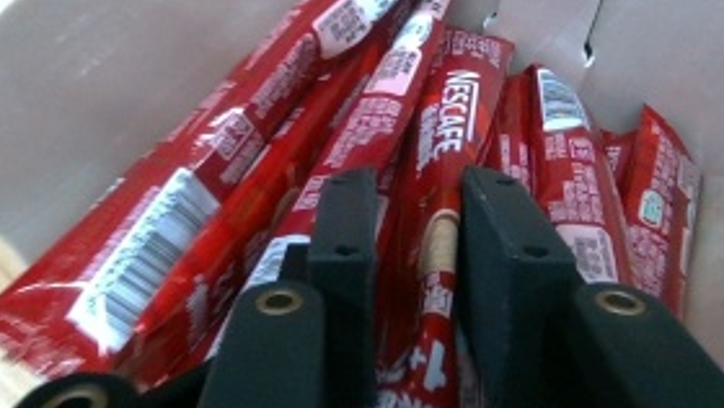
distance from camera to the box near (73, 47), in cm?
10
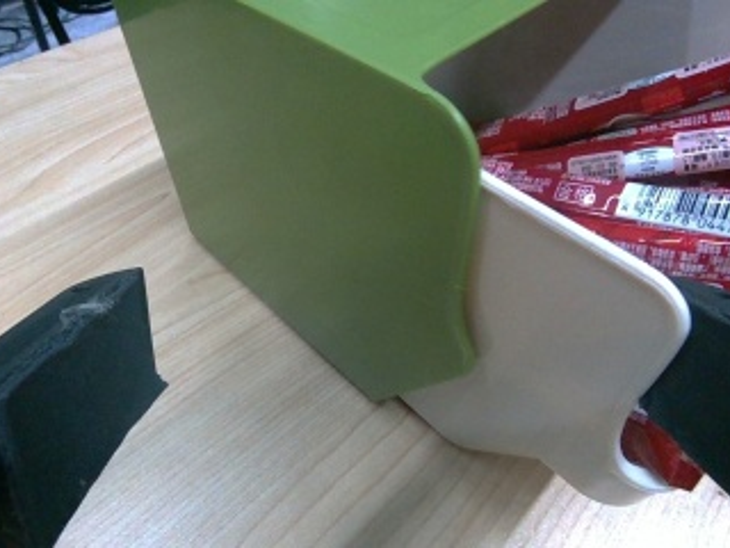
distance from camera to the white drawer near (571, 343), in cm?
9
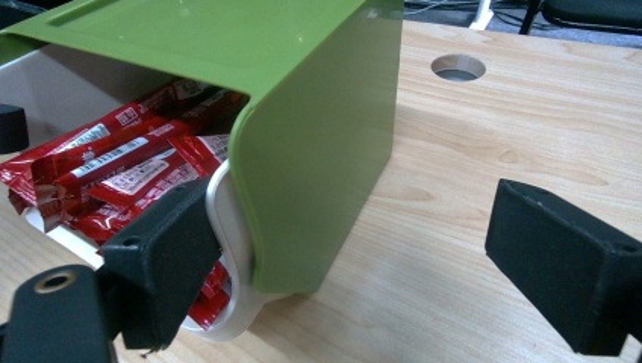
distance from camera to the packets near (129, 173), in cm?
15
